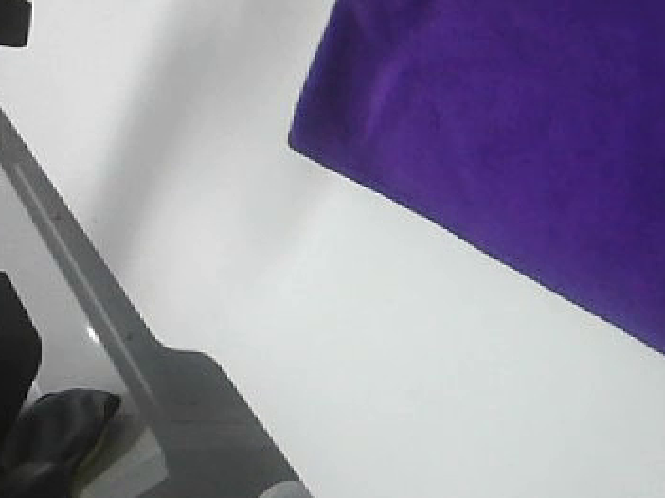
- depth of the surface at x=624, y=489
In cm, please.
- about 27.0 cm
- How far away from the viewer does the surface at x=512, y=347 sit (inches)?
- about 12.1 in
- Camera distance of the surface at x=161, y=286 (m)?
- about 0.477 m
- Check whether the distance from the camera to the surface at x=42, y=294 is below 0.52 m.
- no
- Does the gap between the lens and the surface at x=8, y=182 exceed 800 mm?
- yes
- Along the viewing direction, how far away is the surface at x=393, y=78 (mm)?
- about 362 mm
